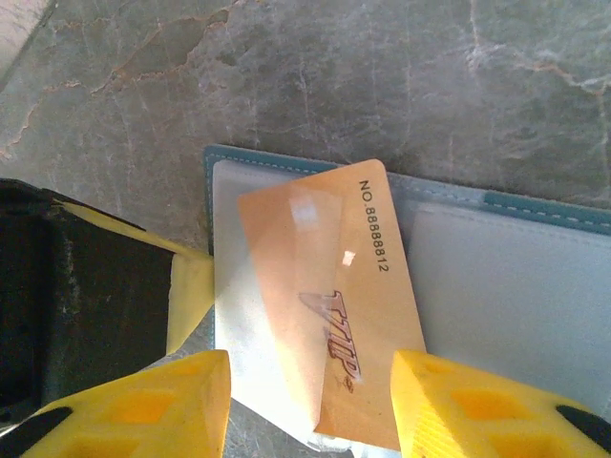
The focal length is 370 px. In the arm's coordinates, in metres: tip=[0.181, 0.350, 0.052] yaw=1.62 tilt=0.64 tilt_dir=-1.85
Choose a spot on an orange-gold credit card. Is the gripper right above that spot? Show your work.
Orange-gold credit card: pixel (323, 236)
Going straight down, the gripper lands at: (352, 330)
Gap right in the picture ~ -0.010 m
Gap up in the picture ~ 0.028 m
Picture right, in the arm's axes = (cos(yaw), sin(yaw)) = (cos(1.62), sin(1.62)) = (-0.049, 0.999)
Picture up, in the arm's axes = (-sin(yaw), cos(yaw)) = (-0.999, -0.049)
Move = gap right * picture right + gap up * picture up = -0.010 * (-0.049, 0.999) + 0.028 * (-0.999, -0.049) = (-0.027, -0.011) m
New position = tip + move = (0.181, 0.350) + (-0.027, -0.011) = (0.154, 0.339) m
Distance to move = sqrt((-0.027)**2 + (-0.011)**2) = 0.029 m
Lined up (within 0.02 m)? 0.029 >= 0.02, so no
